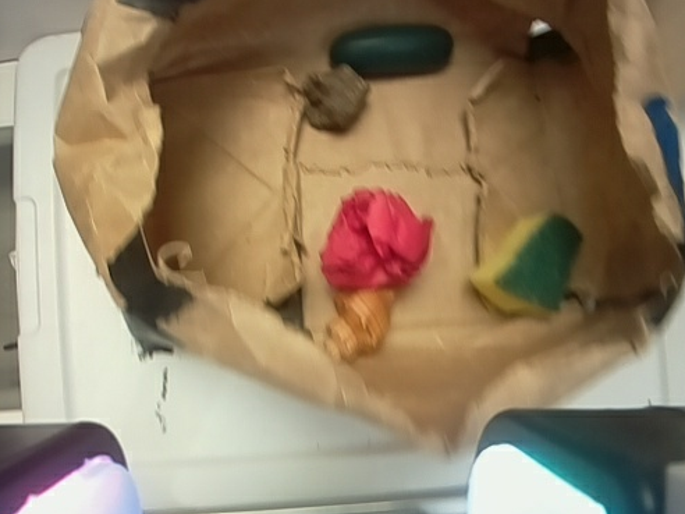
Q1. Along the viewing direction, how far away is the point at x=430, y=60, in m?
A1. 0.283

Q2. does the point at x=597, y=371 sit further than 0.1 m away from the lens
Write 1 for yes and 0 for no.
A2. 1

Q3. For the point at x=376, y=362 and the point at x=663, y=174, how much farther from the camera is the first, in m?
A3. 0.084

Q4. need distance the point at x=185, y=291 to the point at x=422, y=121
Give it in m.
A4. 0.200

